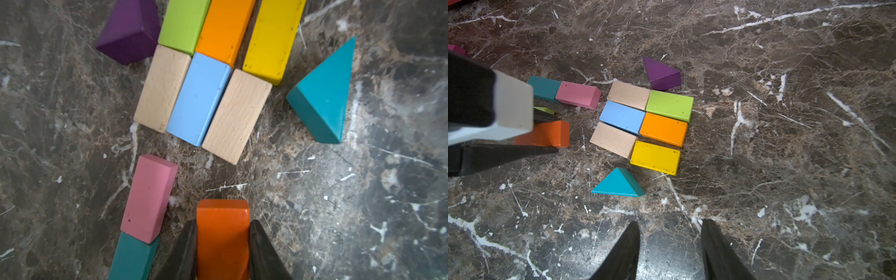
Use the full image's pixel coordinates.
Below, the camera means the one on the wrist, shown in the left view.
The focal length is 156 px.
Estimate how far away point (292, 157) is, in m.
0.120
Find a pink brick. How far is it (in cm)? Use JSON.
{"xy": [149, 198], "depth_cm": 12.4}
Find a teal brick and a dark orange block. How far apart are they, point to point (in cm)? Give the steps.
Teal brick: pixel (132, 256), depth: about 12.7 cm
Dark orange block: pixel (222, 240), depth: about 8.2 cm
Difference across the image: about 8.3 cm
Depth difference = 12.7 - 8.2 = 4.5 cm
Straight-line distance = sqrt(difference across the image^2 + depth difference^2) = sqrt(8.3^2 + 4.5^2) = 9.4 cm
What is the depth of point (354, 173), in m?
0.114
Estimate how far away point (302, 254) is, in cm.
11.9
